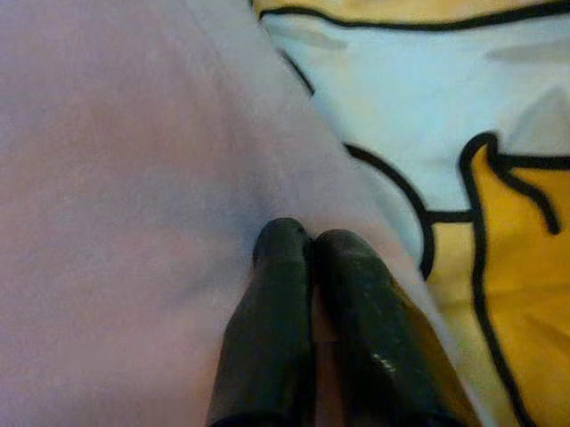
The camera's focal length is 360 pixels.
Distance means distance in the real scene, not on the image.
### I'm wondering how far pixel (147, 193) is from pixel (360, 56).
~13.7 cm

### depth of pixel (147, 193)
~10.7 cm

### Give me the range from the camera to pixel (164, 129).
~11.8 cm

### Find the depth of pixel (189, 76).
~12.8 cm

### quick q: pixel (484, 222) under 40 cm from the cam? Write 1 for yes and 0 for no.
1

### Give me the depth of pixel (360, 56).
~18.9 cm

